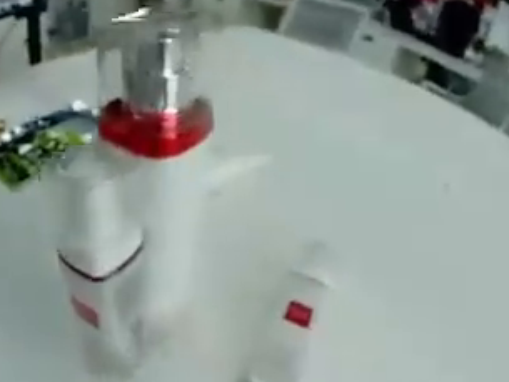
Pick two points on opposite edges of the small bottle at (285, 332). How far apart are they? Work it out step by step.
Real span ≈ 2.6 cm
Edges: (264, 324), (309, 343)
Span in the image = √((309 − 264)² + (343 − 324)²) = 49 px
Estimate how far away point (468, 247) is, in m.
0.299
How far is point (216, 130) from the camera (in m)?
0.390
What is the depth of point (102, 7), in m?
2.825
